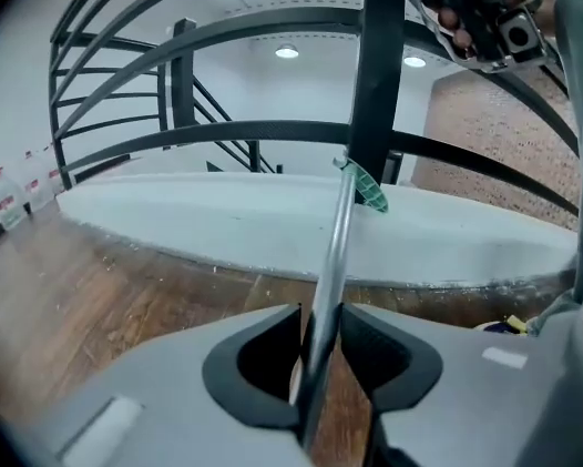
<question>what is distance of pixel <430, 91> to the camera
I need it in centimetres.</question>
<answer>302.4 cm</answer>
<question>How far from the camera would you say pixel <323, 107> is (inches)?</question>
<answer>165.1 in</answer>
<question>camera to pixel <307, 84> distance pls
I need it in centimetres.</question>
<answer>385.2 cm</answer>
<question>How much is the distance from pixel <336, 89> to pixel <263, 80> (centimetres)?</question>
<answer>216.9 cm</answer>
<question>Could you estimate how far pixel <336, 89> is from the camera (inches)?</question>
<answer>150.3 in</answer>
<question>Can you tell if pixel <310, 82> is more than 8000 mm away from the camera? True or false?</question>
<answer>false</answer>
